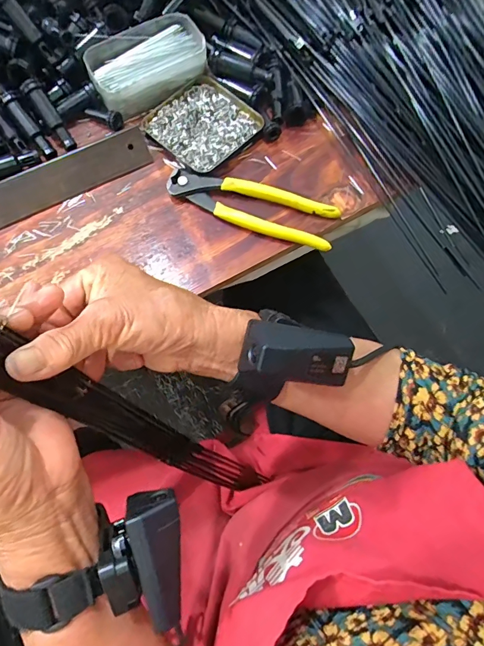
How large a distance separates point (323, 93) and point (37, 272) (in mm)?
340

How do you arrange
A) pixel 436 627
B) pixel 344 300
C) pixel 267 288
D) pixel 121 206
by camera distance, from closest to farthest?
pixel 436 627, pixel 121 206, pixel 344 300, pixel 267 288

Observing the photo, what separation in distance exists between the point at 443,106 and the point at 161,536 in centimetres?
44.3

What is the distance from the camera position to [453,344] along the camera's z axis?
1191 millimetres

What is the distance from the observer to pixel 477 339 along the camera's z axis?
3.778 feet

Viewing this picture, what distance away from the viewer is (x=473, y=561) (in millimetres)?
195

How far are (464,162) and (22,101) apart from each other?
0.433 metres

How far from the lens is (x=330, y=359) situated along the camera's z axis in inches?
9.56

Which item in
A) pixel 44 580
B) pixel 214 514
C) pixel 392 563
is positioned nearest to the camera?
pixel 44 580

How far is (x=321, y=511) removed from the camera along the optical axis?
32.4 centimetres

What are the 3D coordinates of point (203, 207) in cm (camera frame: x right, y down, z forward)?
(-3.8, -11.3, 38.8)

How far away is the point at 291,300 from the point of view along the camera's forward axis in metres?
0.650

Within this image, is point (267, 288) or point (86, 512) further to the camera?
point (267, 288)

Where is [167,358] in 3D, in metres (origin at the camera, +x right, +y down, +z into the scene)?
(-0.049, 0.023, 0.259)

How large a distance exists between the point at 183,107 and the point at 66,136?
122 mm

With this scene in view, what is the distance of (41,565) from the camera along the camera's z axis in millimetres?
212

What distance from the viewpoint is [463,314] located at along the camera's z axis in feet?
3.612

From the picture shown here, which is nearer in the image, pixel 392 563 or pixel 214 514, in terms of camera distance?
pixel 392 563

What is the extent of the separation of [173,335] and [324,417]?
13.2cm

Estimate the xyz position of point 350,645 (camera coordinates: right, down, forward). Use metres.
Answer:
(0.055, 0.165, 0.203)

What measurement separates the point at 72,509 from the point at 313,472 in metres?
0.281

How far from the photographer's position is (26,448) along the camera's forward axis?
208 mm

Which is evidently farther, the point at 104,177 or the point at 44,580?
the point at 104,177
